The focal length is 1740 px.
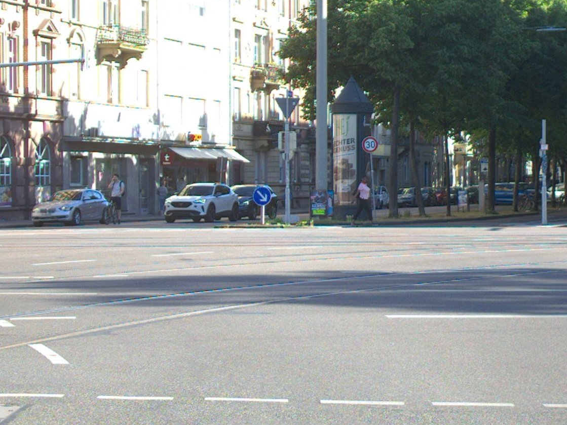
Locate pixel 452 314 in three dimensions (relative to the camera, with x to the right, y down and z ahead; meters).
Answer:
(1.68, 1.01, 17.23)

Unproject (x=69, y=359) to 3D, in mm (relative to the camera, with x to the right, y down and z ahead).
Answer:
(-1610, 1098, 13101)

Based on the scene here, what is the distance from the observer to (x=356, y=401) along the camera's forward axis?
432 inches

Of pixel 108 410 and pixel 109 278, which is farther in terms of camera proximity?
pixel 109 278

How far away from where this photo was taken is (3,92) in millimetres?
69506

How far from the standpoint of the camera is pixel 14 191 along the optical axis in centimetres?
7198

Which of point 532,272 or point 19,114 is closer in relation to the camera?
point 532,272

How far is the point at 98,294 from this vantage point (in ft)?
64.4

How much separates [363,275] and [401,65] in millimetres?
44963

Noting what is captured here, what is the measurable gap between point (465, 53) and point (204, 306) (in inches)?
2025

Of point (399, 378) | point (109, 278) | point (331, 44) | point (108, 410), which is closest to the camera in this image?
point (108, 410)

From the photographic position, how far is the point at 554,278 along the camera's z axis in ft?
73.6

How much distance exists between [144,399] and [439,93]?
220 ft

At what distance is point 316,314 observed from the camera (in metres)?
17.1

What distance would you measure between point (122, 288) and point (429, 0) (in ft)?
162

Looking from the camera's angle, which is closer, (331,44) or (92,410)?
(92,410)

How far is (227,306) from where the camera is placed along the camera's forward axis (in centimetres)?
1812

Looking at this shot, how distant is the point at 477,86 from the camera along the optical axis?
232 ft

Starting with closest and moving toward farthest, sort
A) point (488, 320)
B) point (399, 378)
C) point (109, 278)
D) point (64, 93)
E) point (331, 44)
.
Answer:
point (399, 378) < point (488, 320) < point (109, 278) < point (331, 44) < point (64, 93)

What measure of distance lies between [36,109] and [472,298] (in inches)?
2187

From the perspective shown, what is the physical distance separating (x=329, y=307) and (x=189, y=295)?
7.57 feet

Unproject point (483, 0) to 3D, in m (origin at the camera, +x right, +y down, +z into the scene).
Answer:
(7.94, -8.36, 68.68)

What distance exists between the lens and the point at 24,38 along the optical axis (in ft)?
238
